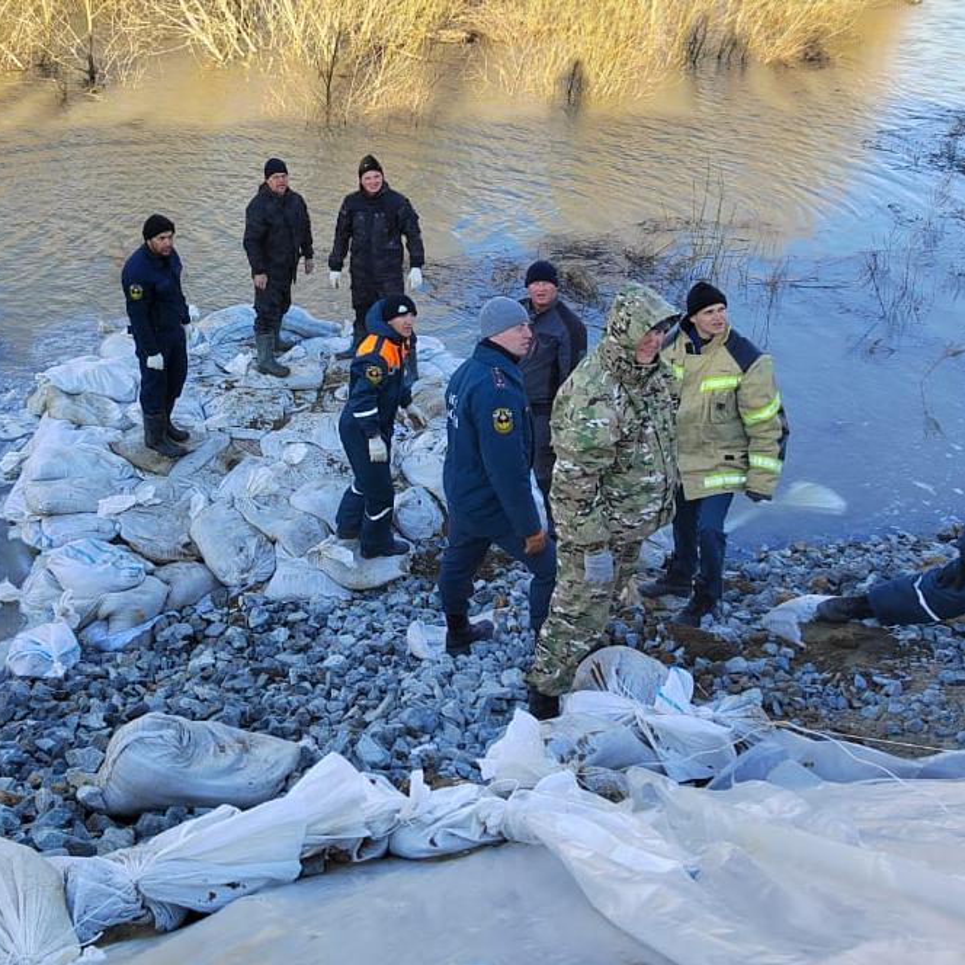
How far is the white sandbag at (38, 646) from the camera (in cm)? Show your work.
Edge pixels: (6, 651), (81, 650)
Real size: about 31.1 cm
Size in pixels = sqrt((81 - 6)^2 + (651 - 650)^2) = 75 px
Focal length: about 1160 px
Distance from the camera = focal length * real size / size in pixels = 1160 * 31.1 / 75 = 481.0 cm
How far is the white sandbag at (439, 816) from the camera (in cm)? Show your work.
Edge pixels: (388, 838), (504, 838)
Real size: about 29.3 cm
Size in pixels = 504 - 388 = 116 px
Distance from the camera = focal length * real size / size in pixels = 1160 * 29.3 / 116 = 293.0 cm
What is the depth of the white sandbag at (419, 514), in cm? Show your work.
Edge pixels: (419, 487), (419, 542)
Real size: about 26.9 cm
Size in pixels = 542 - 487 = 55 px
Distance from the camera = focal length * real size / size in pixels = 1160 * 26.9 / 55 = 567.3 cm
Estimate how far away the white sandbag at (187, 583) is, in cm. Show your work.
Edge pixels: (165, 601), (220, 584)
Real size: about 27.4 cm
Size in pixels = sqrt((220 - 165)^2 + (601 - 584)^2) = 58 px
Distance from the camera = focal length * real size / size in pixels = 1160 * 27.4 / 58 = 548.0 cm
